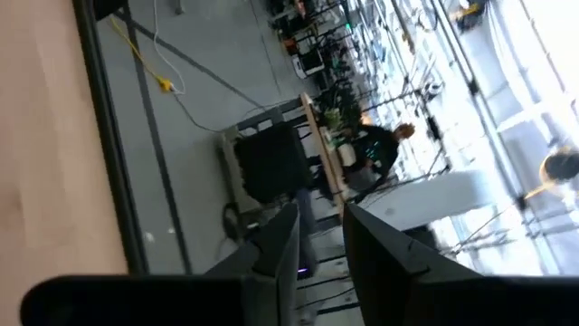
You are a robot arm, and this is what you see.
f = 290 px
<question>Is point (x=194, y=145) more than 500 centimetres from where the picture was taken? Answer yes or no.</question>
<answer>no</answer>
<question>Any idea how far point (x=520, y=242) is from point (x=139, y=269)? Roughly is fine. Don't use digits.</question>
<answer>four hundred twenty-one centimetres</answer>
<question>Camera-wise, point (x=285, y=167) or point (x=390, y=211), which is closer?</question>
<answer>point (x=285, y=167)</answer>
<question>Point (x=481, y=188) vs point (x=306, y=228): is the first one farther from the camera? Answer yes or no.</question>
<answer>yes</answer>
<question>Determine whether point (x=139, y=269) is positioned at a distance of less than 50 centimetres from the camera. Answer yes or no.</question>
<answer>yes</answer>
